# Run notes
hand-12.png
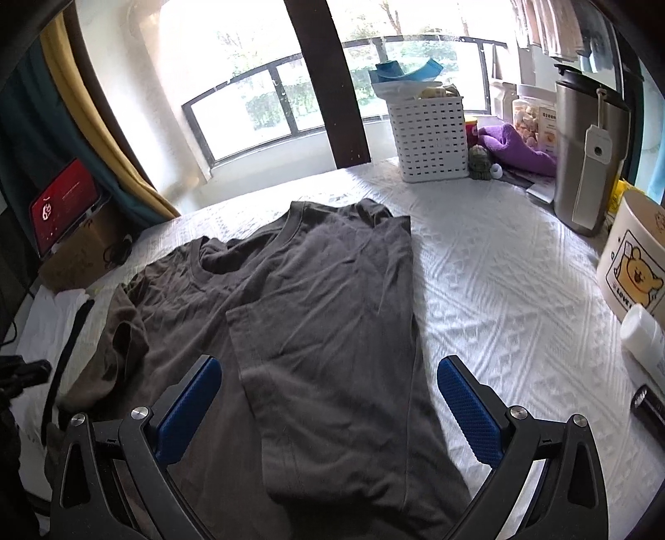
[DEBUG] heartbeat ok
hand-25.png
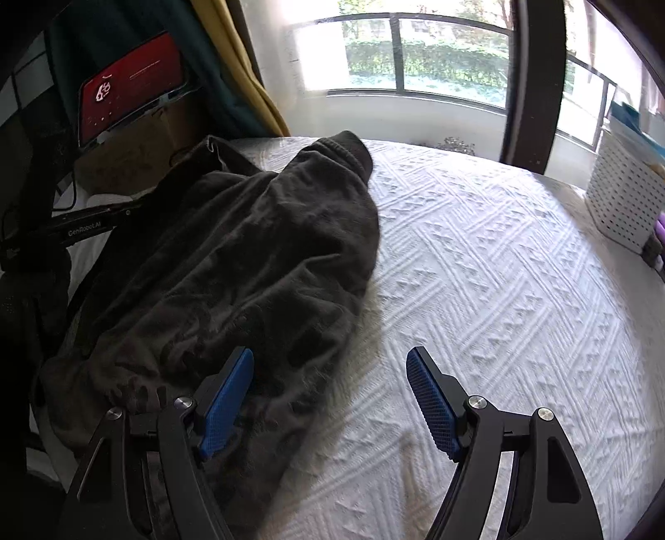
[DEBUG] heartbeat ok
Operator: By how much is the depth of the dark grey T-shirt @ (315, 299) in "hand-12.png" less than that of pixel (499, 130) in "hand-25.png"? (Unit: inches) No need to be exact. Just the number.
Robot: 36
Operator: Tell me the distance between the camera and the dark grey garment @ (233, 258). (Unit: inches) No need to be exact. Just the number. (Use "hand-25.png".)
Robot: 6
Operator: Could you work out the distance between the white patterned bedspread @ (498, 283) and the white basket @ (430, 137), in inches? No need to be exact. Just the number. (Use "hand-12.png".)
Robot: 8
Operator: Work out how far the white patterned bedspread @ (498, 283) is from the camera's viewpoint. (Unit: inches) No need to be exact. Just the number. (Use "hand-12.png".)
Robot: 7
